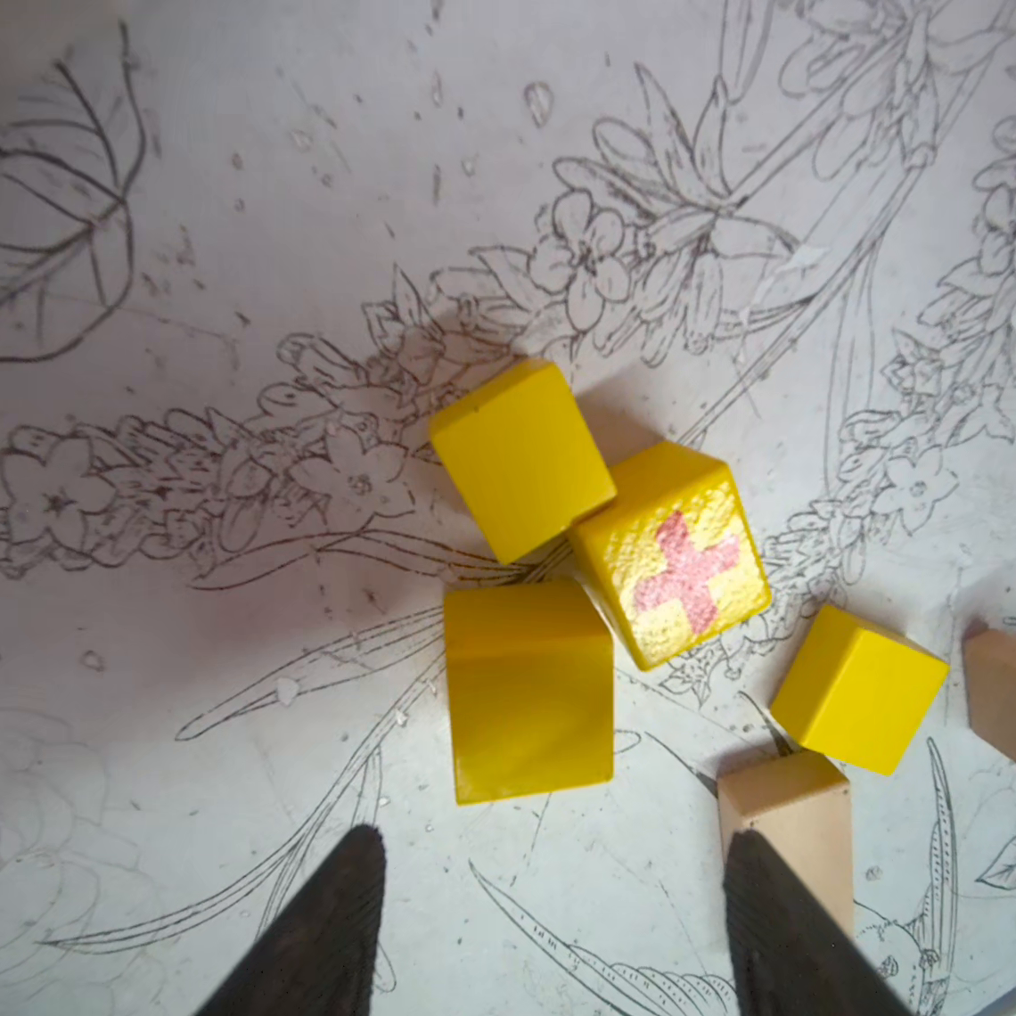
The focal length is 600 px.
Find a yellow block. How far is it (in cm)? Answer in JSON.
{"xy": [668, 554], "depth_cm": 10.7}
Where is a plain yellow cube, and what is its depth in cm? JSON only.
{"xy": [864, 681], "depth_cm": 14.1}
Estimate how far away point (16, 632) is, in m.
0.116
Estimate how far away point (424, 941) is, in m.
0.153
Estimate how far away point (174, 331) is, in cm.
10.9
